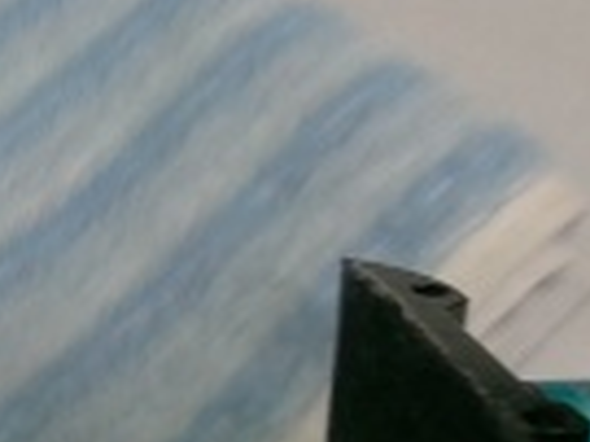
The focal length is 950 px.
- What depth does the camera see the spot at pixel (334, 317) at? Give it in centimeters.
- ~13.5 cm
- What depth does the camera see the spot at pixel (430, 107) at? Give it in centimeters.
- ~16.7 cm
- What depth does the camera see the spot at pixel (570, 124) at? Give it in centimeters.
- ~19.1 cm
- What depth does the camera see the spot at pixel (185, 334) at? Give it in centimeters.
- ~14.2 cm
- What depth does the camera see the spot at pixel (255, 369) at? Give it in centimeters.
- ~12.9 cm
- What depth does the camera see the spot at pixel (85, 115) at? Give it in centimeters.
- ~16.5 cm
